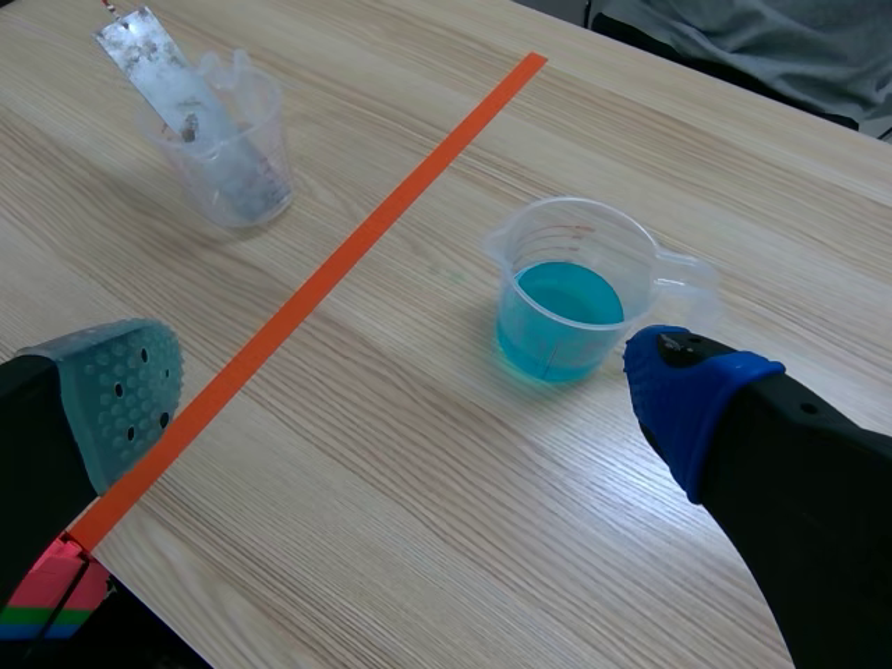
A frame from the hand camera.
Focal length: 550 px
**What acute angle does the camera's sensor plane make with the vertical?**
62°

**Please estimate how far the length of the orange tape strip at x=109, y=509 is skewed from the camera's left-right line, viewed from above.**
55°

